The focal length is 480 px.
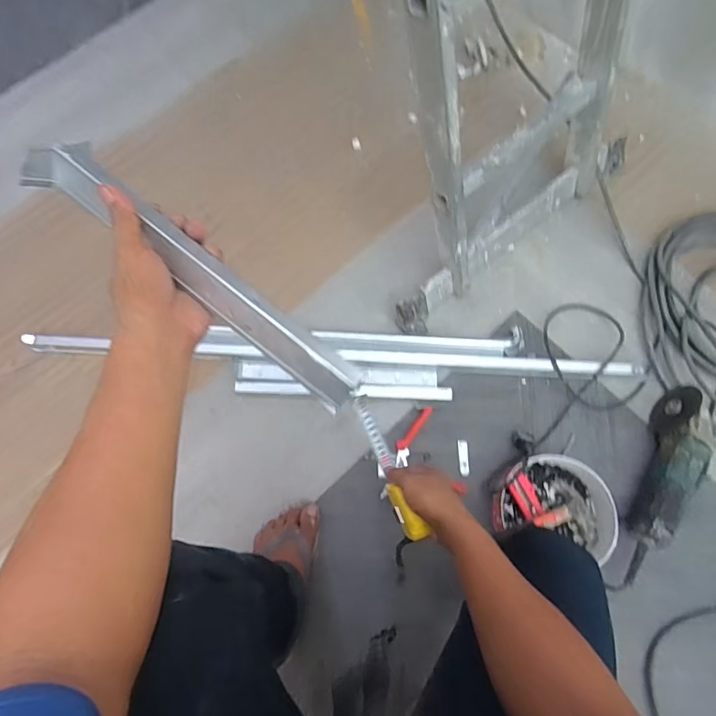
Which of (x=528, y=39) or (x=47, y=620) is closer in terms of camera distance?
(x=47, y=620)

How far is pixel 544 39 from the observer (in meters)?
1.082

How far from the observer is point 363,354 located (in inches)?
33.77

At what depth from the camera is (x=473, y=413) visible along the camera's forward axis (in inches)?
35.09

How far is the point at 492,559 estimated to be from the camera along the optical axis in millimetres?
484

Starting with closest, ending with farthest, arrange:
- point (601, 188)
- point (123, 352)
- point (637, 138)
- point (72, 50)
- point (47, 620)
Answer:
1. point (47, 620)
2. point (123, 352)
3. point (601, 188)
4. point (637, 138)
5. point (72, 50)

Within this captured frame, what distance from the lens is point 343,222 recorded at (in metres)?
0.996

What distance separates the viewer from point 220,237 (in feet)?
3.343

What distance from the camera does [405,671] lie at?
0.730 meters

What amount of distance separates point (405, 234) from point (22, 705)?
2.836 ft

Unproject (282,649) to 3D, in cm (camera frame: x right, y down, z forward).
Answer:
(-10.0, 38.9, 63.6)

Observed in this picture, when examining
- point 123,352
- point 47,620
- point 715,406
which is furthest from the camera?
point 715,406

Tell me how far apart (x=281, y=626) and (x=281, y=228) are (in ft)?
2.441

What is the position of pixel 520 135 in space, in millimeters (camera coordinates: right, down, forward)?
(258, -352, 754)

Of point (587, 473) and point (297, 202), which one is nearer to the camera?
point (587, 473)

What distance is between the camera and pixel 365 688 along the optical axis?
1.474 ft

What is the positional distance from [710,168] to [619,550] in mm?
790

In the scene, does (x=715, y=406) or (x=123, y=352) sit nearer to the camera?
(x=123, y=352)

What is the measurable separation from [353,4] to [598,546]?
4.335 feet

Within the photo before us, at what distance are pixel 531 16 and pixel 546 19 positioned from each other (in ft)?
0.136

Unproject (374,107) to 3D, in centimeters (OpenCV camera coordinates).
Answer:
(3.8, -57.1, 108.5)

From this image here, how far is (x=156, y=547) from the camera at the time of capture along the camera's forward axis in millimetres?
349

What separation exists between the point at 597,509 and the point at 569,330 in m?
0.315
